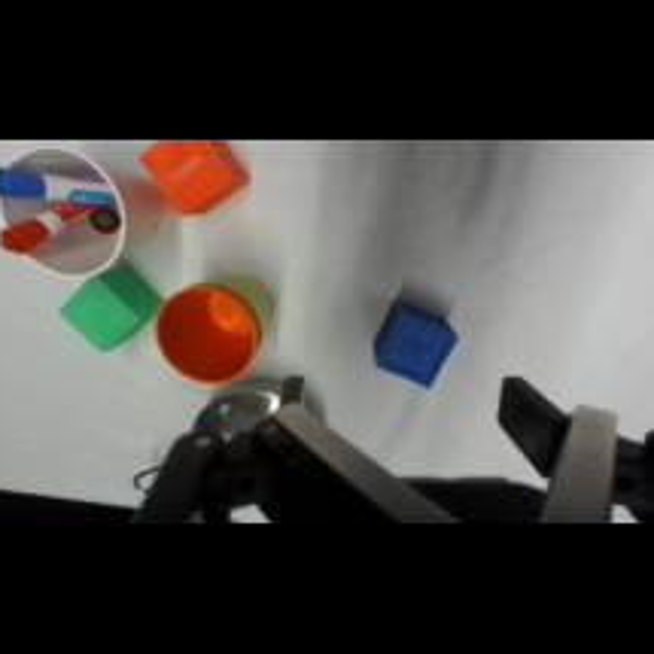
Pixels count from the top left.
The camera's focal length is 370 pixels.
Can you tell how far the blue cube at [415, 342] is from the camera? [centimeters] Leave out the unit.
32.3
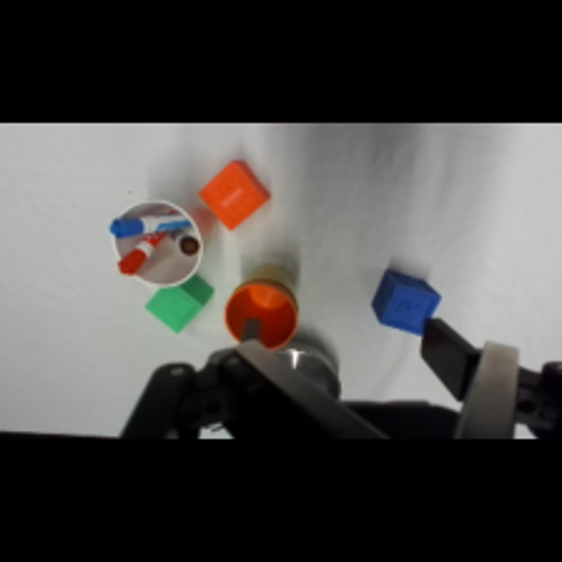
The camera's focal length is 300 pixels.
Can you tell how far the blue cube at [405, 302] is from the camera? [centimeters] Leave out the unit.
36.0
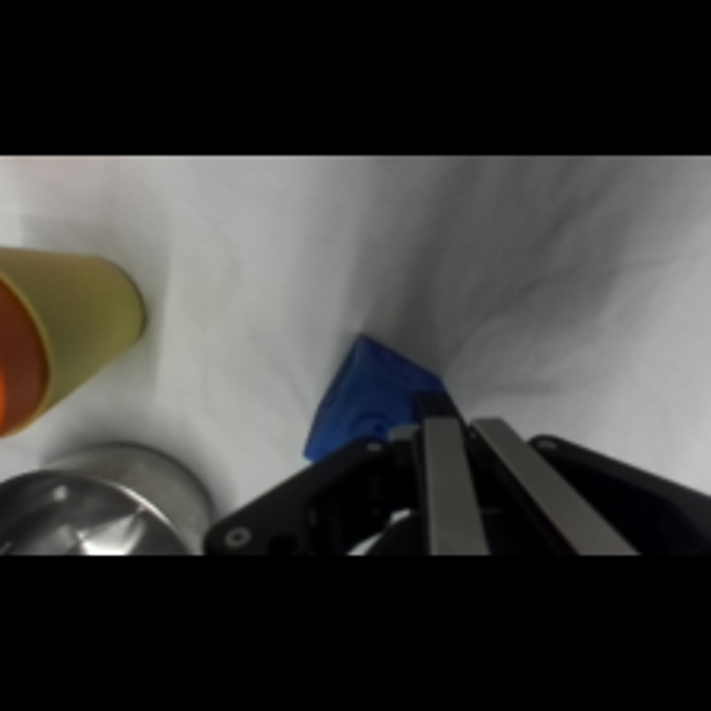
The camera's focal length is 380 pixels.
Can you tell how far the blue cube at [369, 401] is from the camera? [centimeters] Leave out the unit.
17.6
